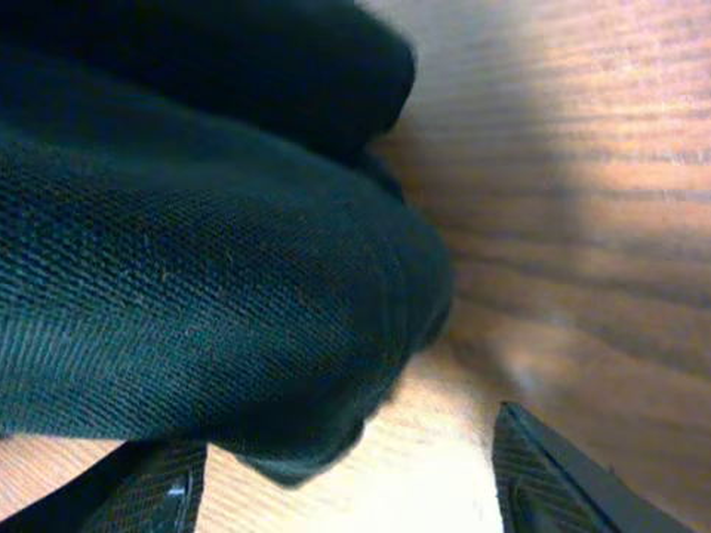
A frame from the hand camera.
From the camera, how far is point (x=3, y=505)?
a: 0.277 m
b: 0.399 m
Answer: a
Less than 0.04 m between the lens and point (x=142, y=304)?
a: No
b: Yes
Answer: a
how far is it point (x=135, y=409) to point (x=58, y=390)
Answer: 0.011 m
